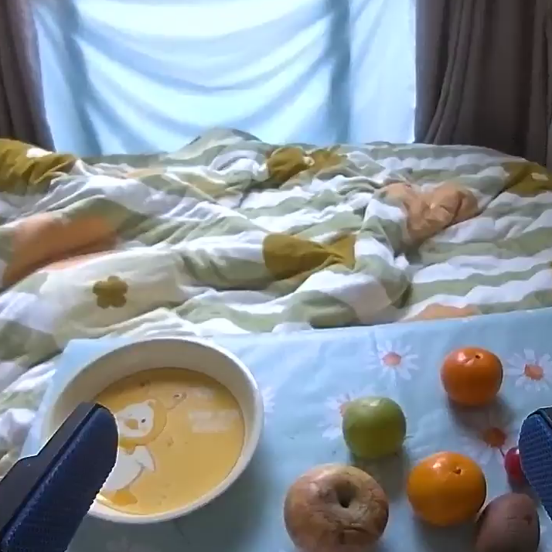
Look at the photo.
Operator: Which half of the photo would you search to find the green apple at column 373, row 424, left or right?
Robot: right
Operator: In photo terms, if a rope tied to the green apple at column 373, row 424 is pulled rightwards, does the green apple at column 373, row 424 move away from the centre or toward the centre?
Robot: away from the centre
